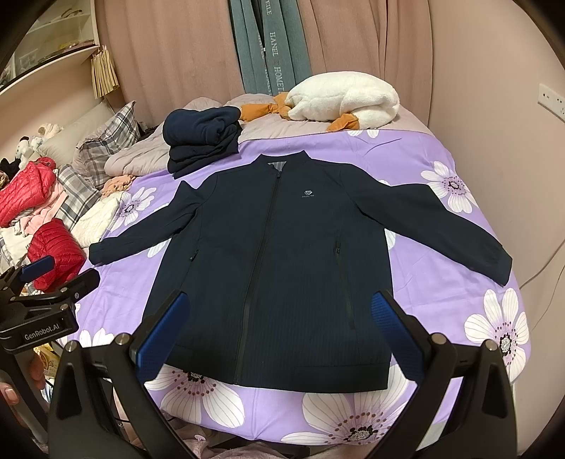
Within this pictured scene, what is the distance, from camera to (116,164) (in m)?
0.826

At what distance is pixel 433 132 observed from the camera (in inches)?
43.39

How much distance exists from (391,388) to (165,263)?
52.9 centimetres

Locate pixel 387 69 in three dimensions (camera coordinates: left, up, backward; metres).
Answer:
(-0.651, 1.009, -0.957)

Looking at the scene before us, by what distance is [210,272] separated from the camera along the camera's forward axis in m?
0.428

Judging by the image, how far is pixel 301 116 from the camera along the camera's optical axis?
80.4cm

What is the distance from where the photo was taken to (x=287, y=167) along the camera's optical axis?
26.06 inches

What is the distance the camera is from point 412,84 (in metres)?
0.975

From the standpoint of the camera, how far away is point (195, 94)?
1223 mm

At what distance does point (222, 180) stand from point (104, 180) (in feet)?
2.684

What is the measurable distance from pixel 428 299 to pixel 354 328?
155mm

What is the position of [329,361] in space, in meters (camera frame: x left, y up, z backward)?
(-0.071, -0.199, -0.280)

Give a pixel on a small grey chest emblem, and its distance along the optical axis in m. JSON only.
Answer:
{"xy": [308, 193], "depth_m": 0.558}

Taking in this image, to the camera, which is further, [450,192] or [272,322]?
[450,192]

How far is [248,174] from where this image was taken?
670 millimetres

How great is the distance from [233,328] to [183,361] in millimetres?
116

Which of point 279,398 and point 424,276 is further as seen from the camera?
point 424,276
